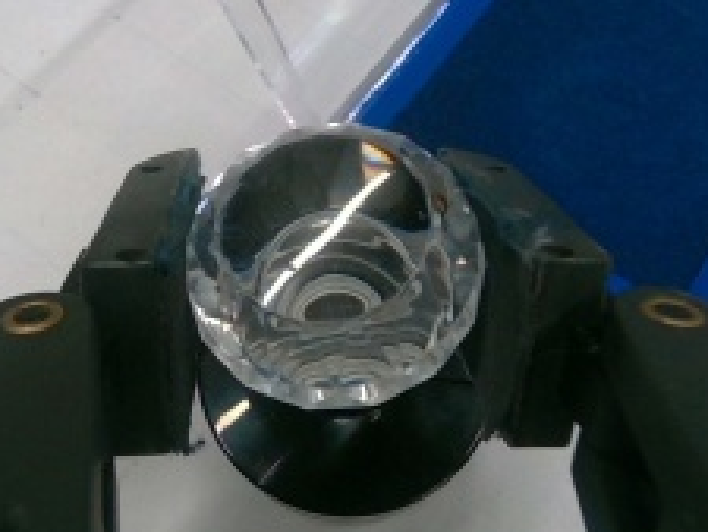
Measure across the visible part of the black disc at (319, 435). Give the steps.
Actual size: about 3.9 cm
Edge pixels: (214, 433), (475, 439)
Size in the image = sqrt((475 - 214)^2 + (439 - 433)^2) = 261 px
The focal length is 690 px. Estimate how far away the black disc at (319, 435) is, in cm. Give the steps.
Distance from the camera = focal length * actual size / size in the image = 690 * 3.9 / 261 = 10.3 cm
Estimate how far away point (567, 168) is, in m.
0.140
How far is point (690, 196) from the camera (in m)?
0.135
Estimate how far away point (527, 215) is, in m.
0.090
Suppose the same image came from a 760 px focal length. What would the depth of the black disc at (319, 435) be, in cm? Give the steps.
Distance from the camera = focal length * actual size / size in the image = 760 * 3.9 / 261 = 11.4 cm
